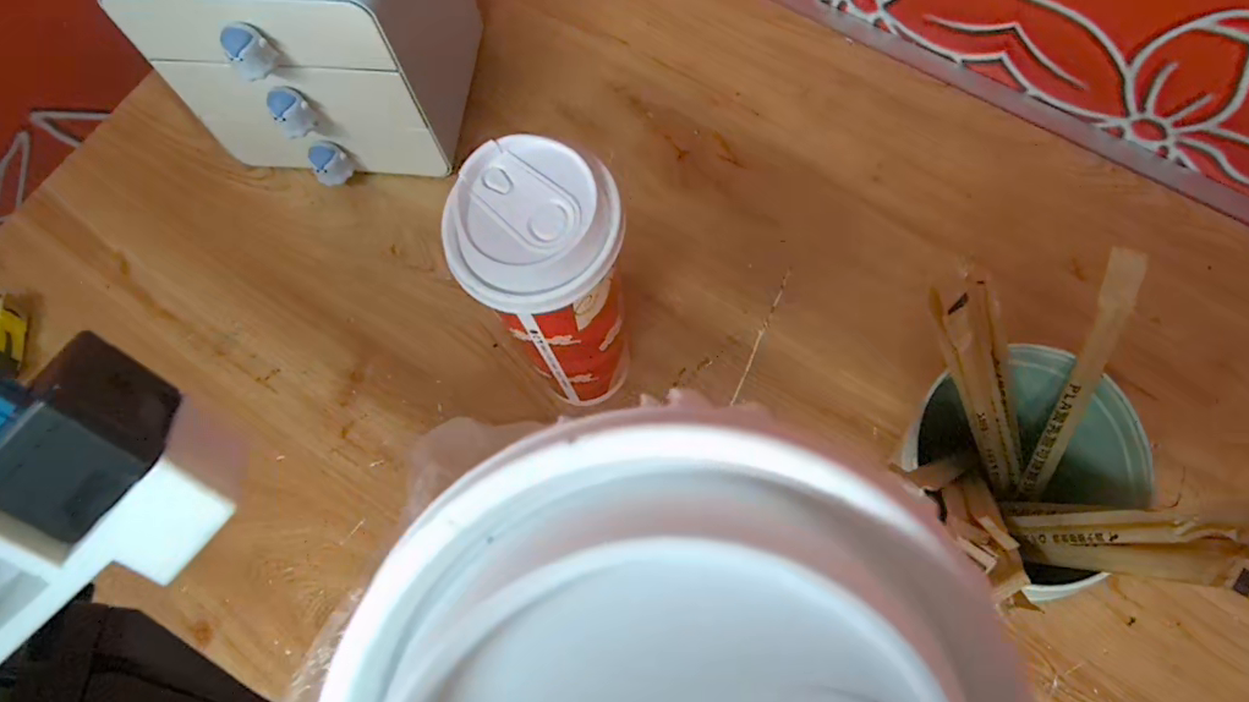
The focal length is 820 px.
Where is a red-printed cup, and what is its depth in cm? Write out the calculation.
Position in the image: (535, 197)
Edge pixels: (452, 273), (613, 268)
Span in pixels = √((613 − 452)² + (273 − 268)²) = 161 px
Physical span ≈ 7.8 cm
Depth = focal length × physical span / span in pixels = 820 × 7.8 / 161 = 39.7 cm
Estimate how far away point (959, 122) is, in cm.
61.2
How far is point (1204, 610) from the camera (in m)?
0.480
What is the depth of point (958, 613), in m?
0.096
